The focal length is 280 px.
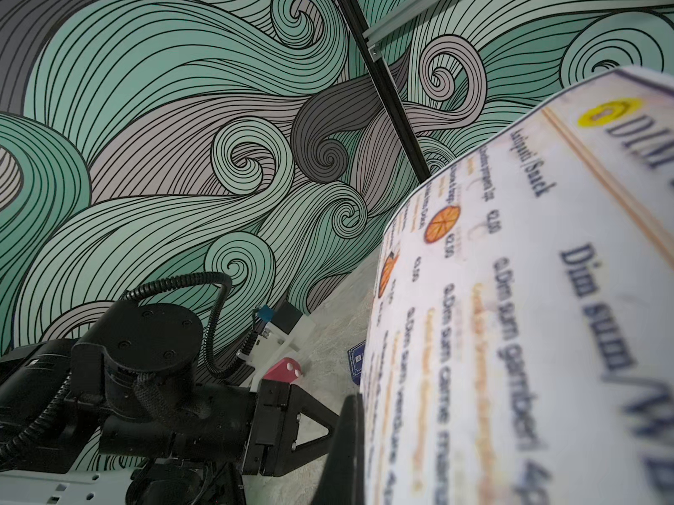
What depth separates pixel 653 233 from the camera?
0.05 metres

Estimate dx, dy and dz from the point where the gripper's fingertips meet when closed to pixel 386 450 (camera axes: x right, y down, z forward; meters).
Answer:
(0.003, -0.008, -0.031)

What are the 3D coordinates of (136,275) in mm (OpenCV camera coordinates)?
(-370, 40, 561)

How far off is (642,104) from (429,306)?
0.07m

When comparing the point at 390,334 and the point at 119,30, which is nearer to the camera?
the point at 390,334

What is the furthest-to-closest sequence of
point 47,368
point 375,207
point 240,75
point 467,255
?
point 375,207 → point 240,75 → point 47,368 → point 467,255

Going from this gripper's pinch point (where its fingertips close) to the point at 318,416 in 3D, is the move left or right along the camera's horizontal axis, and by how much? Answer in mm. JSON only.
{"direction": "left", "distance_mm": 26}

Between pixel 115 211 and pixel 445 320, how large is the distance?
0.62 m

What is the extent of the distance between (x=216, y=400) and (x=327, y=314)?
397 mm

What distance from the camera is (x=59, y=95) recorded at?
1.518 ft

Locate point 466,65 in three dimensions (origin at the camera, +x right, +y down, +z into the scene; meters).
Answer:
(0.256, -0.341, 0.532)

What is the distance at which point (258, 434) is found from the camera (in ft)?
0.80

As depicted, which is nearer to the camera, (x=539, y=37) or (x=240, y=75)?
(x=539, y=37)

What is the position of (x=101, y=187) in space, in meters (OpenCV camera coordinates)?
(-0.391, -0.102, 0.508)

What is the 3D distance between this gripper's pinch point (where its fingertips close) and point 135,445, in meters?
0.23

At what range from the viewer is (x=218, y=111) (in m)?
0.57

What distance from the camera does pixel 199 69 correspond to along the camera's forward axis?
1.769 ft

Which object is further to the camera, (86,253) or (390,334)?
(86,253)

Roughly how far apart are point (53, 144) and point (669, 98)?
0.66 m

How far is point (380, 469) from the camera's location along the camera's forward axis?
6.2 centimetres

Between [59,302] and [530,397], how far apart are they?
68.4 cm

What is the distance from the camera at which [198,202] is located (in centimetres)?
58.3

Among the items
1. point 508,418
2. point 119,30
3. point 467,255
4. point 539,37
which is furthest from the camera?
point 119,30

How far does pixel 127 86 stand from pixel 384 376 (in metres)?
0.62

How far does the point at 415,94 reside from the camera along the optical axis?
2.222 ft

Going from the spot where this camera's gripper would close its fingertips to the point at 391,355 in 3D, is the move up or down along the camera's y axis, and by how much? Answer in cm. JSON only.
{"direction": "up", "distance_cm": 2.3}

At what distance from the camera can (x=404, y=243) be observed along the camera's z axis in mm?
96
